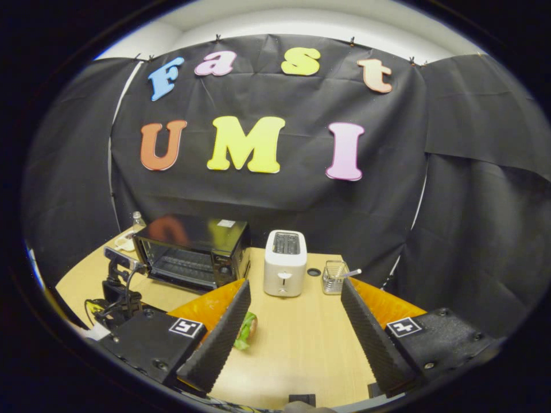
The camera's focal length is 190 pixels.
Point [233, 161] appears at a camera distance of 80.1 centimeters.
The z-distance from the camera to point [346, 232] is 80.5 centimeters.
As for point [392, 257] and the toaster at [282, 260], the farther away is point [392, 257].
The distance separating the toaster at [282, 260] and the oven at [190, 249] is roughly 24.1 centimeters.
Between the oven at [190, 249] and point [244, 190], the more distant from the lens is point [244, 190].
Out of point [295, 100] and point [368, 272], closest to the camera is point [295, 100].
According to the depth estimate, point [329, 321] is 38.2 centimeters from the camera.
